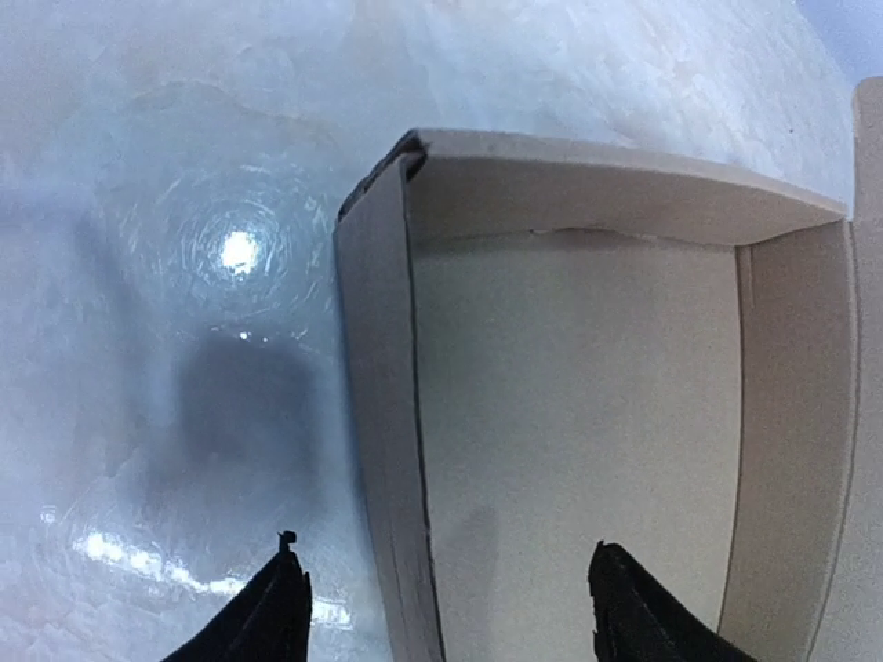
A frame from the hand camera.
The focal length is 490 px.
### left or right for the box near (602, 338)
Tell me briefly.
Going by the photo, right.

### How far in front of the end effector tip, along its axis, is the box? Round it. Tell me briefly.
Something like 0.09 m.

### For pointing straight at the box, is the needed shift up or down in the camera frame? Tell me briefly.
Up, in the image.

